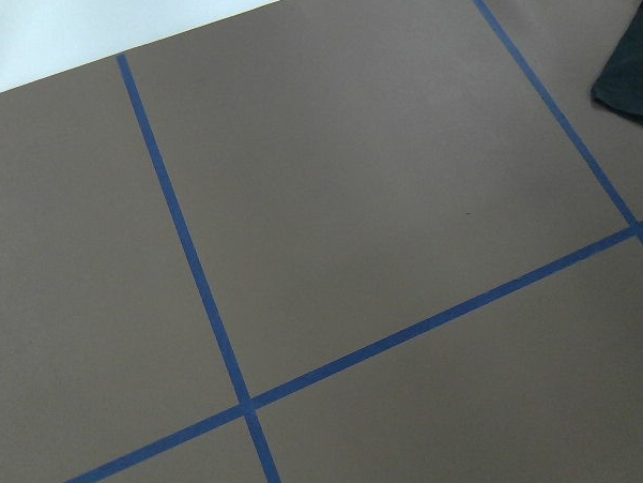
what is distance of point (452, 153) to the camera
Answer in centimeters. approximately 50.5 cm
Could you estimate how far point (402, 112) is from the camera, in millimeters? approximately 522 mm
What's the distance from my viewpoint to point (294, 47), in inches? approximately 21.7 in
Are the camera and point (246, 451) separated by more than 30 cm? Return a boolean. true
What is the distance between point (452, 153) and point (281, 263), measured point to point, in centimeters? approximately 20.6 cm
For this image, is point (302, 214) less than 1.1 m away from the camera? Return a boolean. true
